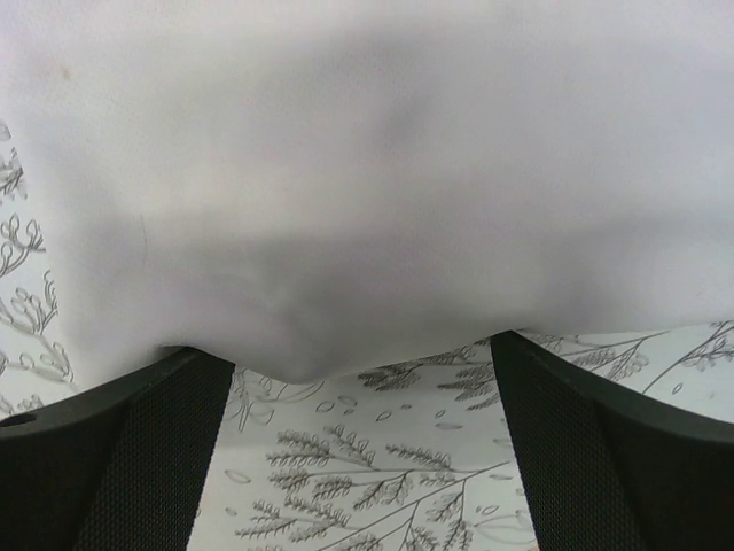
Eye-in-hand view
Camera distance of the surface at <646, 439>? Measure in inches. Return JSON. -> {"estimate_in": 2.7}
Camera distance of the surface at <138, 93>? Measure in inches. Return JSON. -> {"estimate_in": 4.9}
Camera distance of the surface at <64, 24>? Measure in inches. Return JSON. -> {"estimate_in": 4.7}
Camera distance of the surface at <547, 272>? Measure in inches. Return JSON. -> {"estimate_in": 5.5}
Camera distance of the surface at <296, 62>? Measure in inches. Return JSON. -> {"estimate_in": 4.8}
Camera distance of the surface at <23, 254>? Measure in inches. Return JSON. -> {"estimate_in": 5.8}
